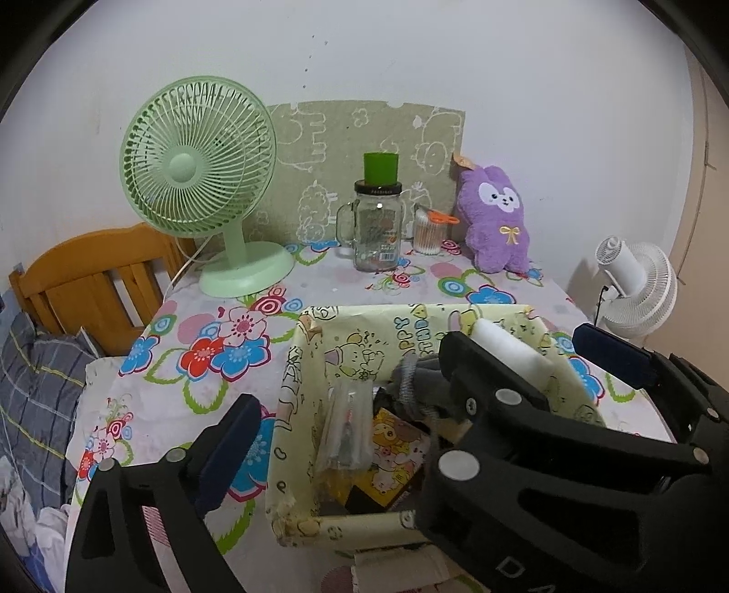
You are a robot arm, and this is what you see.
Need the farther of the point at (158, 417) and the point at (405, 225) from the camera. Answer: The point at (405, 225).
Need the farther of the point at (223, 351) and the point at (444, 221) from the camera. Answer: The point at (444, 221).
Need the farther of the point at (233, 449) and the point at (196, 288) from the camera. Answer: The point at (196, 288).
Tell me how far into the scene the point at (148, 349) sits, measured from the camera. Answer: 0.296m.
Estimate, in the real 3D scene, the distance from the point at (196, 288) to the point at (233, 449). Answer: 0.424m.
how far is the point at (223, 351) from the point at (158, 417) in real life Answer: 0.114m.
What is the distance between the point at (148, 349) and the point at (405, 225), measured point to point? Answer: 0.506m.
